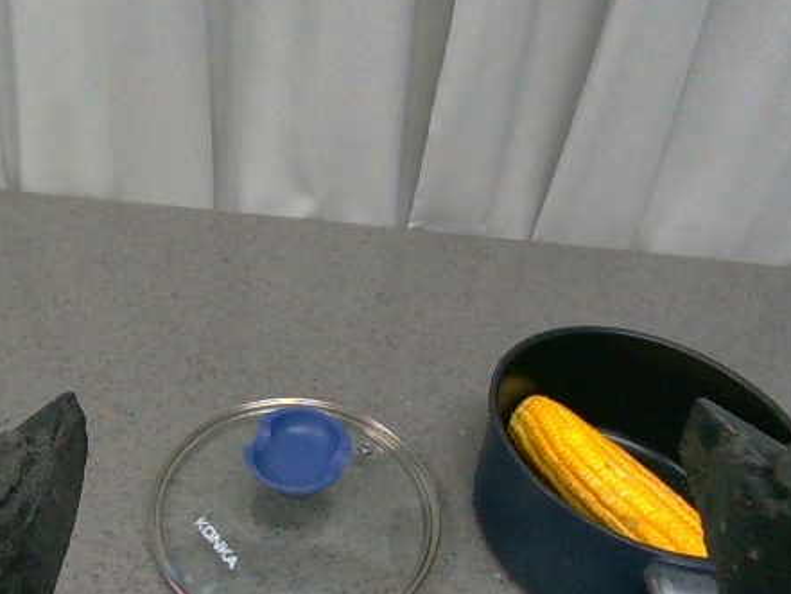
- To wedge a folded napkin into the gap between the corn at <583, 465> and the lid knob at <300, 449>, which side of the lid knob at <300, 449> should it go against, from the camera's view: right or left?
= right
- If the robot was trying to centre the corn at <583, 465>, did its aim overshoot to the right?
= no
